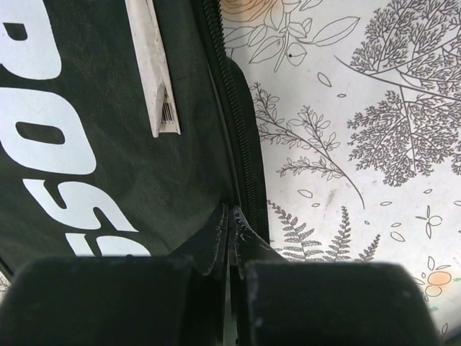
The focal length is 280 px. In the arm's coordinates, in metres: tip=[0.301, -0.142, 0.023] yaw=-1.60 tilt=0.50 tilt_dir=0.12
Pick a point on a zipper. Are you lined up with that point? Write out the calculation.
Zipper: pixel (209, 14)
Going straight down, the gripper lands at: (229, 202)
Offset right in the picture ≈ -0.009 m
Offset up in the picture ≈ 0.092 m
Picture right, in the arm's axes = (cos(yaw), sin(yaw)) = (cos(-1.60), sin(-1.60)) = (-0.029, -1.000)
Picture up, in the arm's axes = (-sin(yaw), cos(yaw)) = (1.000, -0.029)
Move = offset right × picture right + offset up × picture up = -0.009 × (-0.029, -1.000) + 0.092 × (1.000, -0.029) = (0.092, 0.006) m
Goal = tip + move = (0.301, -0.142) + (0.092, 0.006) = (0.393, -0.136) m
Length of the move = √(0.092² + 0.006²) = 0.092 m
Lined up (within 0.02 m)? 0.092 ≥ 0.02, so no
